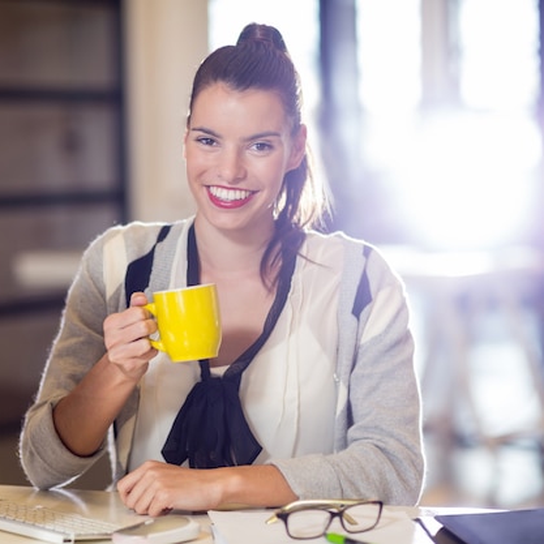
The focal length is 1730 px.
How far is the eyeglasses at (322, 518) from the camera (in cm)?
218.4
